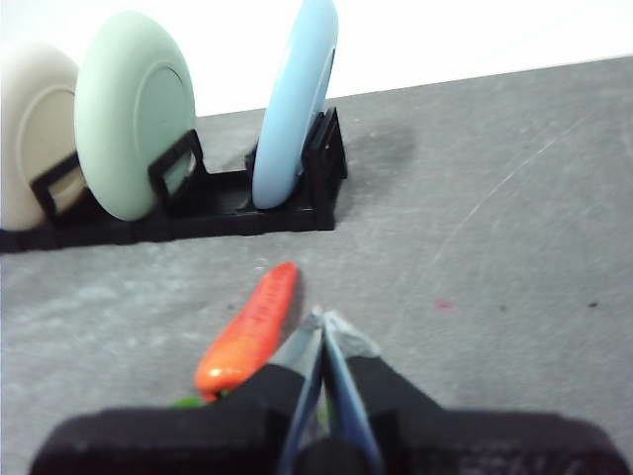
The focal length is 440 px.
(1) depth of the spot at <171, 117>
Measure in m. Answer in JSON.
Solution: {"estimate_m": 0.447}
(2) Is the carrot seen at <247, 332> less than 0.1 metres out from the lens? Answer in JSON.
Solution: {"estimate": false}
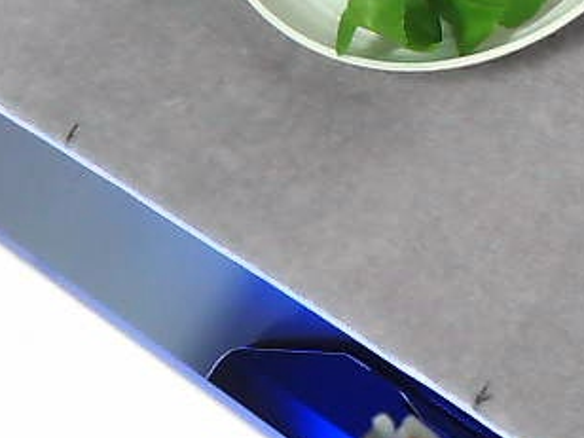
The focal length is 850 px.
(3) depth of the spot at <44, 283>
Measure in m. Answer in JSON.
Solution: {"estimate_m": 0.393}
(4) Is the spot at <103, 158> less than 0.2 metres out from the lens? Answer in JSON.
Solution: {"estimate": false}
